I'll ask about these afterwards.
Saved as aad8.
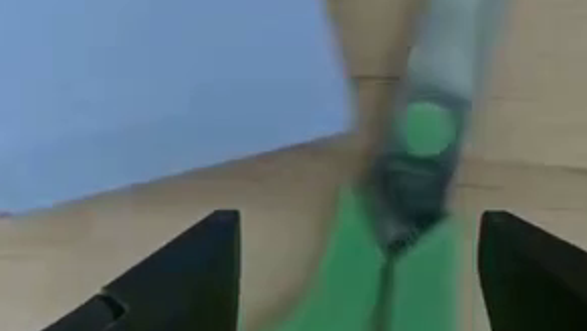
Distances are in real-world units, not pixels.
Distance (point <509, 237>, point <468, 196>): 3.7 centimetres
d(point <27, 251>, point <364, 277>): 7.1 centimetres
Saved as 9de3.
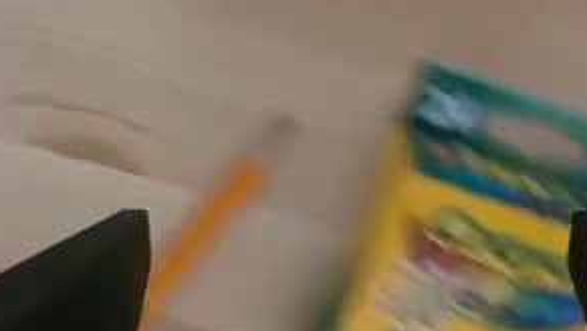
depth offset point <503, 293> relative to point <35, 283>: 7.6 centimetres
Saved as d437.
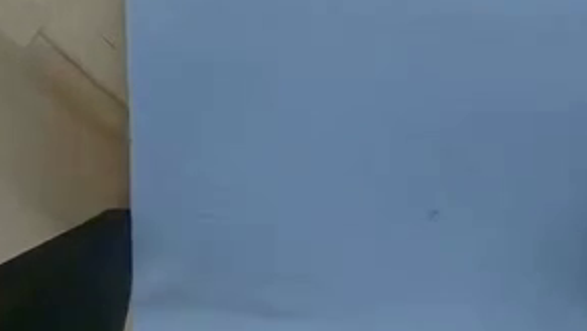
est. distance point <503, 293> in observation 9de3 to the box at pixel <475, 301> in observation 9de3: 0.7 centimetres
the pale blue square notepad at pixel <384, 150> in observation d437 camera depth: 10.0 centimetres
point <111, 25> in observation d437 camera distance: 10.0 centimetres
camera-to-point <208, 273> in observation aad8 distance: 8.3 centimetres
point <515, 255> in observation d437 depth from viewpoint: 10.3 centimetres
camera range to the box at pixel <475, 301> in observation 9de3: 15.5 centimetres
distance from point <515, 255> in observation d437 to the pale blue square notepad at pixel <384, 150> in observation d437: 2.7 centimetres
